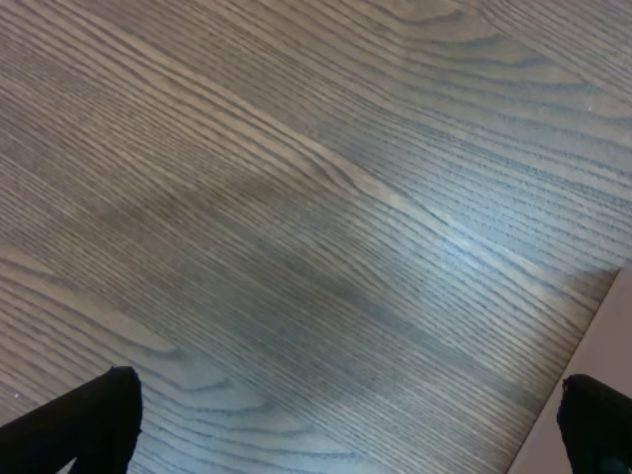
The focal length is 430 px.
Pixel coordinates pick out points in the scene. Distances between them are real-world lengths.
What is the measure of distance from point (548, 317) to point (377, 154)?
0.153 metres

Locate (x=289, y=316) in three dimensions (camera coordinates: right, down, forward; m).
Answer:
(-0.017, 0.052, 0.280)

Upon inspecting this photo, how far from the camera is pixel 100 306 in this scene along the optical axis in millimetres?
294

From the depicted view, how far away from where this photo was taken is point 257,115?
0.932 feet

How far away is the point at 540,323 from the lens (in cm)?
26.3

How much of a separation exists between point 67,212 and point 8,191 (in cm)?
4.3

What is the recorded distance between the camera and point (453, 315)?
26.9 cm

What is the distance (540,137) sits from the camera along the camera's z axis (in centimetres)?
26.4

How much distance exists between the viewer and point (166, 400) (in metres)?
0.289

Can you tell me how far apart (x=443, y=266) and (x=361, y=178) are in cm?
7.8

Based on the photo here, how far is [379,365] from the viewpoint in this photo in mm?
274

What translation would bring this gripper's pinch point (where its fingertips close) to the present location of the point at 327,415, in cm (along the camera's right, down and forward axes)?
(0.0, 8.2, 18.2)

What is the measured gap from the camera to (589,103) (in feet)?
0.857

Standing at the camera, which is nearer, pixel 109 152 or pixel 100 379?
pixel 100 379

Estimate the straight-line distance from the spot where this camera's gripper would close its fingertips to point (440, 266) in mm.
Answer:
190

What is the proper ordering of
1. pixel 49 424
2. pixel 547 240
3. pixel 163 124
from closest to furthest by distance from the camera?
pixel 49 424 < pixel 547 240 < pixel 163 124

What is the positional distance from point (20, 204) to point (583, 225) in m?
0.371

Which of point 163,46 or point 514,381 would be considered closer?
point 514,381

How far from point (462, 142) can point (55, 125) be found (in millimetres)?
269

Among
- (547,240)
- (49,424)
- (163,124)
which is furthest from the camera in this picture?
(163,124)

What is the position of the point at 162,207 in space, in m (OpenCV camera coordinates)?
(-0.100, -0.019, 0.290)

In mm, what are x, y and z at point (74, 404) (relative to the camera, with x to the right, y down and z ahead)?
(-42, 29, 78)

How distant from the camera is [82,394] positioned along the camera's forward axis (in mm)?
81

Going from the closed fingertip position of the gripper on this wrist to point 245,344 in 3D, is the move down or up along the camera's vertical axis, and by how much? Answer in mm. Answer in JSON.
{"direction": "down", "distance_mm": 36}

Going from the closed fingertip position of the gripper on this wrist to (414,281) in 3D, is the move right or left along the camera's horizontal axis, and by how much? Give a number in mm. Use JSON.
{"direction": "right", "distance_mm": 56}

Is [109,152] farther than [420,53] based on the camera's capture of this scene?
Yes

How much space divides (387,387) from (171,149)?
21.0 cm
